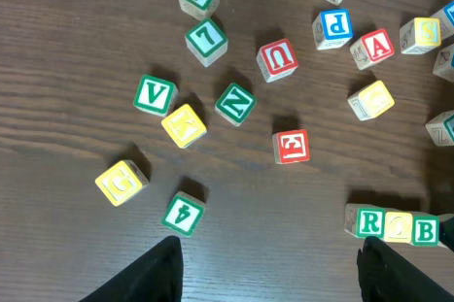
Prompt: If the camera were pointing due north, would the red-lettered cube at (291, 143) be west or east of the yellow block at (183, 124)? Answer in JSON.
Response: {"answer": "east"}

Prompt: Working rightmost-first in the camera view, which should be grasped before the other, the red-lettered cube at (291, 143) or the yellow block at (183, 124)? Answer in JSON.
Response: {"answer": "the red-lettered cube"}

